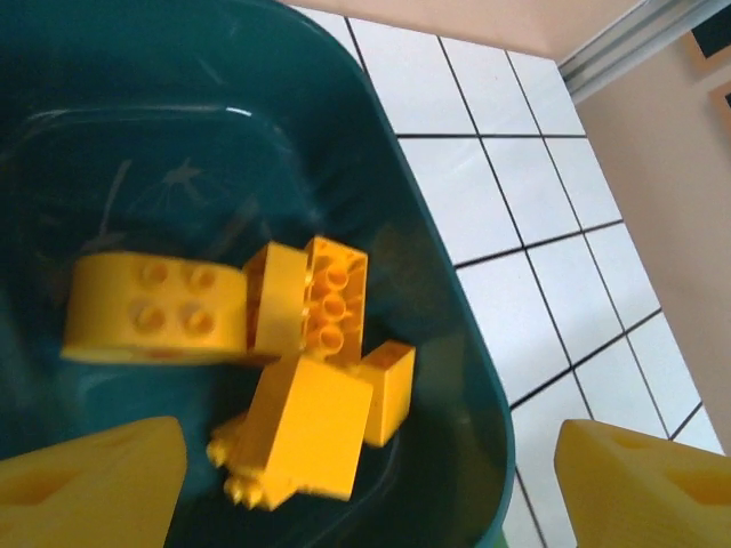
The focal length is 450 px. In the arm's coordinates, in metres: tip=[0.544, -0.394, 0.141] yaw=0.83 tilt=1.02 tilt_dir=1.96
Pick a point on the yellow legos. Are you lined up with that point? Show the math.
Yellow legos: at (308, 400)
Where the gripper would land if it went straight down: (256, 452)
Offset right in the image ≈ 0.013 m
Offset up in the image ≈ 0.016 m
Image right, in the arm's axes = (cos(yaw), sin(yaw)) = (cos(0.83), sin(0.83)) = (0.675, 0.738)
Image up, in the arm's axes = (-sin(yaw), cos(yaw)) = (-0.738, 0.675)
Move = offset right * image right + offset up * image up = 0.013 * (0.675, 0.738) + 0.016 * (-0.738, 0.675) = (-0.003, 0.020) m
Target = tip + move = (0.544, -0.394) + (-0.003, 0.020) = (0.541, -0.374) m
Distance to move = sqrt((-0.003)^2 + 0.020^2) = 0.02022 m
Lined up (within 0.02 m)? 0.02022 >= 0.02, so no
